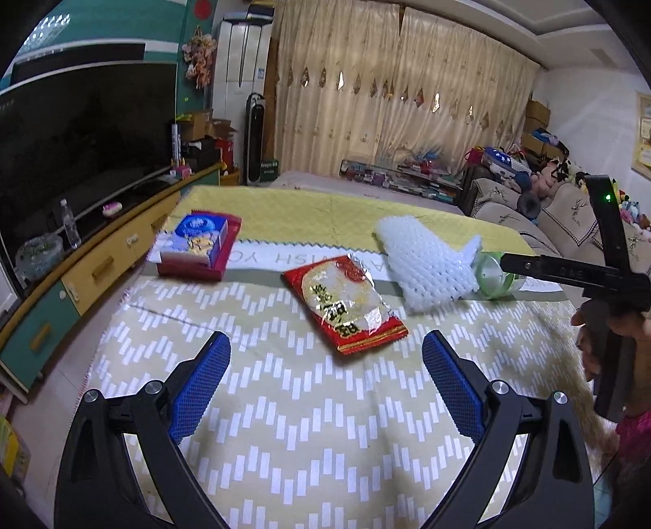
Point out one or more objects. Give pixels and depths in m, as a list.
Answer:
- table (285, 407): 0.138 m
- red snack bag (346, 303): 0.201 m

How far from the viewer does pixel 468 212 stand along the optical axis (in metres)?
2.031

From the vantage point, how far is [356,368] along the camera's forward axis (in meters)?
0.167

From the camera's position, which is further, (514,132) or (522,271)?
(514,132)

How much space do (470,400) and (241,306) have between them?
0.179 meters

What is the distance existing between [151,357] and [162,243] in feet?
0.488

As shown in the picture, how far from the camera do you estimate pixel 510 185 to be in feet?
5.569

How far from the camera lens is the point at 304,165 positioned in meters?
2.663

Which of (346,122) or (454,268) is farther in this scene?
(346,122)

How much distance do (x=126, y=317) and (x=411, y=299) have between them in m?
0.259

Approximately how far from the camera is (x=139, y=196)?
1.159 metres

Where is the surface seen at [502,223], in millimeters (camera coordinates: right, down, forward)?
(1278, -319, 1438)

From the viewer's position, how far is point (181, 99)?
1.550 m

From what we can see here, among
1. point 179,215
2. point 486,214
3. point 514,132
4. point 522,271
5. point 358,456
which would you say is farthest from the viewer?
point 514,132

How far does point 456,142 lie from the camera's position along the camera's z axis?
2.250 metres

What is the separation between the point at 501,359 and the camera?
17.9cm

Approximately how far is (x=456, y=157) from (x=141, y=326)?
9.947 feet

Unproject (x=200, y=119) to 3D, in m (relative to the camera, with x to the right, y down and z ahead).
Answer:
(-0.950, -1.155, 1.516)
